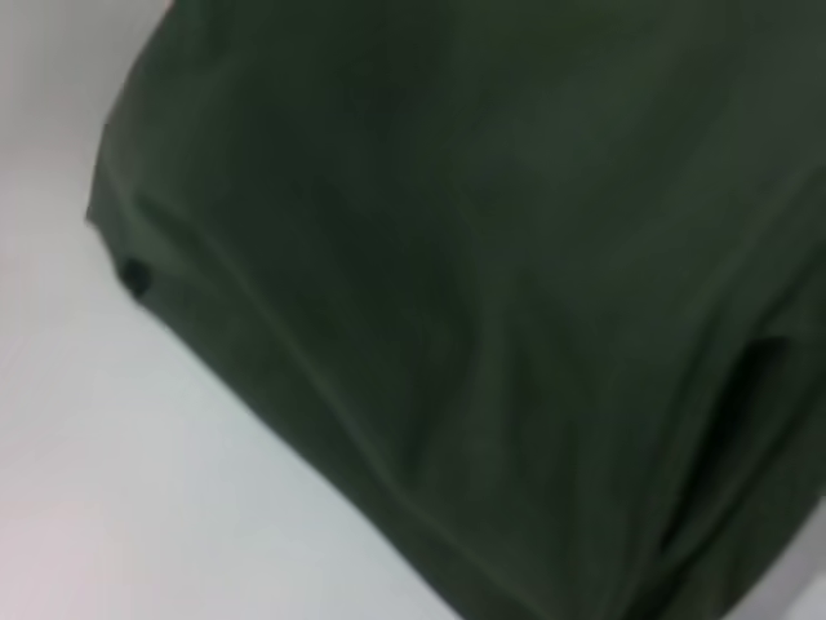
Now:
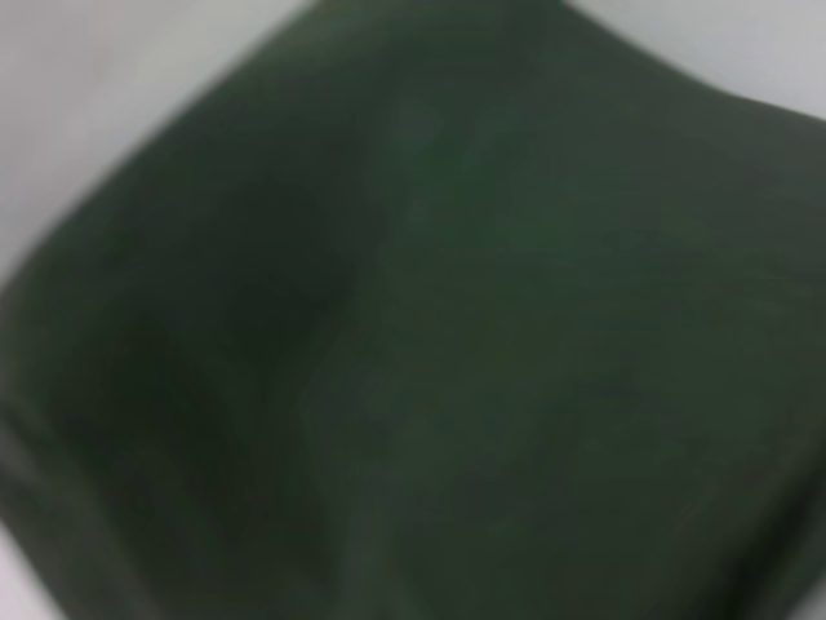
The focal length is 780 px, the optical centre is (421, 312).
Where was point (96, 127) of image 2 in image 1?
out of view
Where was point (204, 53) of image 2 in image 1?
out of view
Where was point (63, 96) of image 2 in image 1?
out of view
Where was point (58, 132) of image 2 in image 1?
out of view
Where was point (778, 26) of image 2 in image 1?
out of view
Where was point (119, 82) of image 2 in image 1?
out of view
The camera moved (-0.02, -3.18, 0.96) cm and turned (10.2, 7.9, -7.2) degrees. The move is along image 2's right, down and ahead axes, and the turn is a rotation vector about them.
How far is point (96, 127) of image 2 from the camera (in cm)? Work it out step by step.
In image 1: out of view, so can't triangulate
Estimated depth: about 31.6 cm
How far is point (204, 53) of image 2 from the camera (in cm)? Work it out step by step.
In image 1: out of view, so can't triangulate
Estimated depth: about 32.1 cm
